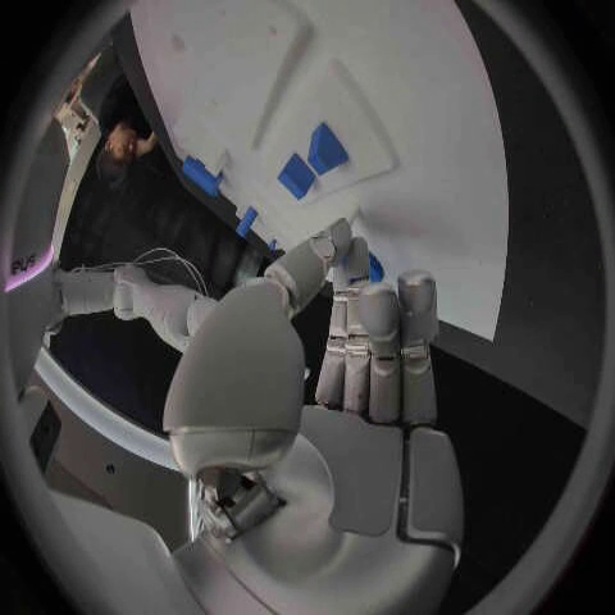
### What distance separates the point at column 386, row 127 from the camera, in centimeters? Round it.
6 centimeters

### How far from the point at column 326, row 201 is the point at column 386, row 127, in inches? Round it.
3 inches

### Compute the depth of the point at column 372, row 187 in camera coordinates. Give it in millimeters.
99 millimeters

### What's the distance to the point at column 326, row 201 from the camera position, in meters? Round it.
0.14 meters

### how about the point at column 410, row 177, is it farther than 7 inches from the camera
no

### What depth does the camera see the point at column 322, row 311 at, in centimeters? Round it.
97 centimeters

